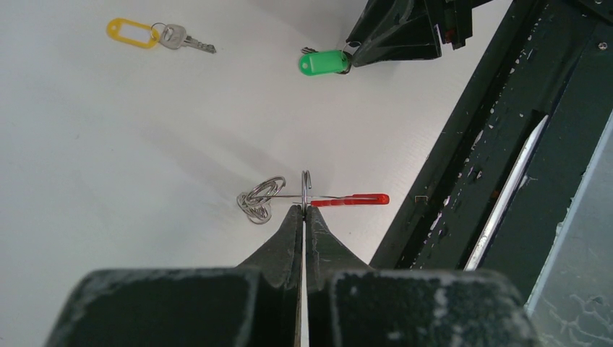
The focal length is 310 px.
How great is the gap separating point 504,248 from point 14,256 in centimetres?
44.9

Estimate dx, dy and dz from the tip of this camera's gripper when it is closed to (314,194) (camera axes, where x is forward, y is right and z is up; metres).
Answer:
(0.149, 0.008, -0.001)

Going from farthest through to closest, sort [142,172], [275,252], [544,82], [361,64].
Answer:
[544,82]
[361,64]
[142,172]
[275,252]

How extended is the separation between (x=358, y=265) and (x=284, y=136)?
0.23 m

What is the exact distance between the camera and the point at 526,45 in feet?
1.12

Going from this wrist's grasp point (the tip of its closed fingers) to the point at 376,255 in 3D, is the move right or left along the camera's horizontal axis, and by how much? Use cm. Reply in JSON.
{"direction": "right", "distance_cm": 6.7}

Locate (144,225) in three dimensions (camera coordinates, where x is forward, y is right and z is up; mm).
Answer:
(278, -147, -45)

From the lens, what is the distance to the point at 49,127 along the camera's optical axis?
0.919ft

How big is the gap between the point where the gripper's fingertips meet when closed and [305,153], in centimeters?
15.7

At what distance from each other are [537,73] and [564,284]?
0.22 m

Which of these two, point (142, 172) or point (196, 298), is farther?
point (142, 172)

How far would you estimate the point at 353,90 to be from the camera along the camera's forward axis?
1.034 ft

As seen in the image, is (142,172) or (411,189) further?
(411,189)

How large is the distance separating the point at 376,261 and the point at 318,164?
0.11 m

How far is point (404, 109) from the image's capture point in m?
0.32

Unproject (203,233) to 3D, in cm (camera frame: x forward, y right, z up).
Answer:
(28.3, -9.5, -5.4)

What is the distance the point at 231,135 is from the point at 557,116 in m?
0.34

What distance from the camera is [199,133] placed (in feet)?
0.96

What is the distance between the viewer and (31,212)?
10.62 inches

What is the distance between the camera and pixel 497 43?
1.129 feet

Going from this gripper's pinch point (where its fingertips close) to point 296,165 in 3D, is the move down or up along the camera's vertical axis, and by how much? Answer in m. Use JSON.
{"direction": "up", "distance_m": 0.027}

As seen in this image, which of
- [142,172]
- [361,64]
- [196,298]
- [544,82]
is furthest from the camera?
[544,82]

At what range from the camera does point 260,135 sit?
0.30 m

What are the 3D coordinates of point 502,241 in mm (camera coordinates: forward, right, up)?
(307, 194, -67)

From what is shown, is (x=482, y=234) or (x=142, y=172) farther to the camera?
(x=482, y=234)

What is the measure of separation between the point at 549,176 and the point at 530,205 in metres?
0.04

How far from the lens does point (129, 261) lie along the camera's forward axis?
0.896 feet
